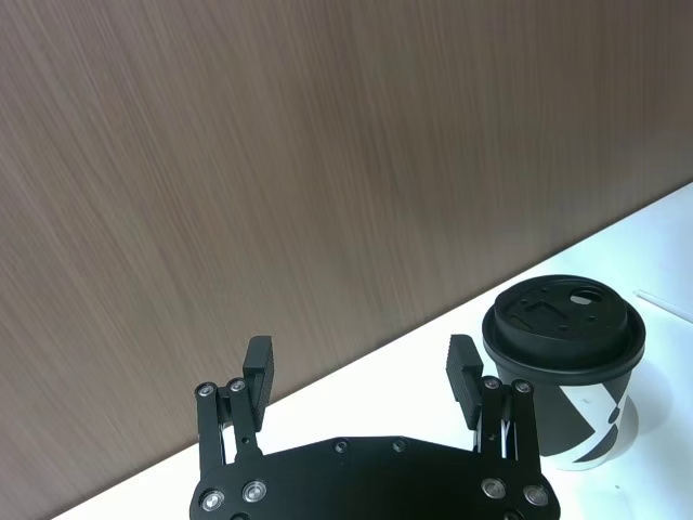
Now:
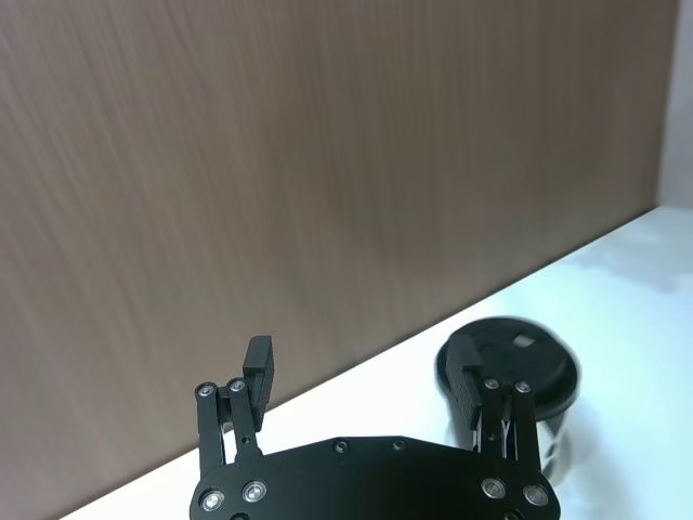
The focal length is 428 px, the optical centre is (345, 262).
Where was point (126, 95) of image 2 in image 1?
[158, 68]
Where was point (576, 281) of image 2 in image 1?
[641, 241]
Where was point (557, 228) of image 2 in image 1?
[617, 185]
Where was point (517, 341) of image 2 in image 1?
[574, 299]
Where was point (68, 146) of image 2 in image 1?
[108, 123]
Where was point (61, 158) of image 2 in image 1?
[102, 135]
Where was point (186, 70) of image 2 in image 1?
[216, 38]
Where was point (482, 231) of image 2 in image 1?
[533, 191]
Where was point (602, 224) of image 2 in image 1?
[671, 179]
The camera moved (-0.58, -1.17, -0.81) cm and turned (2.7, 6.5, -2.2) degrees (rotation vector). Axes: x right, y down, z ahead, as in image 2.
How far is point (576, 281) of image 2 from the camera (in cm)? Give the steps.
Match in image 1: (641, 241)
Lens distortion: small
With the camera's turn undone = (641, 241) rotated by (-2.7, -6.5, 2.2) degrees = (574, 272)
Parallax in y = 272 - 281 = -9 px, too small to triangulate
Depth by eye: about 53.1 cm
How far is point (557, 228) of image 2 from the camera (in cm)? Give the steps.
Match in image 1: (617, 185)
Lens distortion: small
With the camera's turn undone = (617, 185) rotated by (-2.7, -6.5, 2.2) degrees = (554, 219)
Parallax in y = 219 - 228 = -9 px, too small to triangulate
Depth by eye: about 57.9 cm
